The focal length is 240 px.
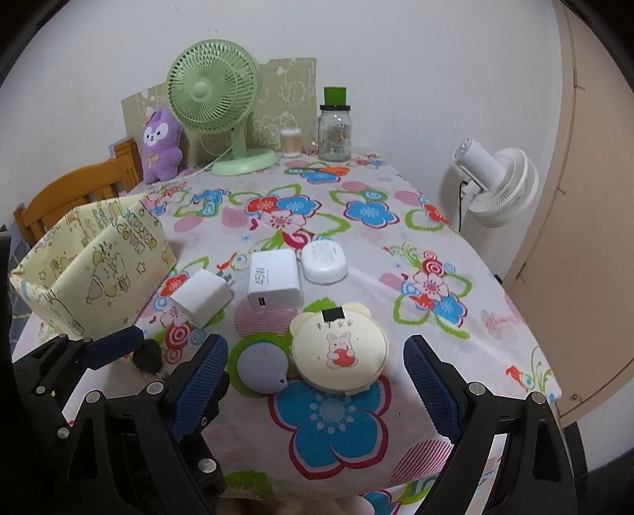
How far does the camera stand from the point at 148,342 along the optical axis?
0.176 m

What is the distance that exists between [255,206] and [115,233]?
23.2 cm

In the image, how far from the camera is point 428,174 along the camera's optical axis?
0.716m

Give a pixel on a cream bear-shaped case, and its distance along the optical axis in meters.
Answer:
(341,352), 0.173 meters

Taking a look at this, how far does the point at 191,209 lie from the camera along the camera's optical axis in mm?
373

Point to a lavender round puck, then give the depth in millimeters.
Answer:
[263, 370], 161 millimeters

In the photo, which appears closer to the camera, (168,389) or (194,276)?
(168,389)

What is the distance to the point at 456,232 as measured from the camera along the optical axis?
310 mm

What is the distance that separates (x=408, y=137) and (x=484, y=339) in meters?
0.669

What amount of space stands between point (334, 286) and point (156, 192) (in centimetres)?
50.0

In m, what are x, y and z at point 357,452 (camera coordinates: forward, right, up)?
(0.123, 0.027, -0.116)

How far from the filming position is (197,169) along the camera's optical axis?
0.569 m

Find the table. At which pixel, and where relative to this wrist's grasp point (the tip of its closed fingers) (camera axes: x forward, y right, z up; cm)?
[455,277], offset (11.1, 15.6, 3.0)

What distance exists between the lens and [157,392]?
0.065 m

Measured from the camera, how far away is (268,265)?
221mm

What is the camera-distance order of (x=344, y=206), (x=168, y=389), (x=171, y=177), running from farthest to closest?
(x=171, y=177) → (x=344, y=206) → (x=168, y=389)

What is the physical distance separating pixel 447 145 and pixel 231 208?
710mm

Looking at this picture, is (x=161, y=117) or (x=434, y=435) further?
(x=161, y=117)

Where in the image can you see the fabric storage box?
[98, 273]

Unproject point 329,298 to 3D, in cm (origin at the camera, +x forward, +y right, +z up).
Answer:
(22.5, 1.4, -2.5)

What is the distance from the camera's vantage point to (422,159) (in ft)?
2.225
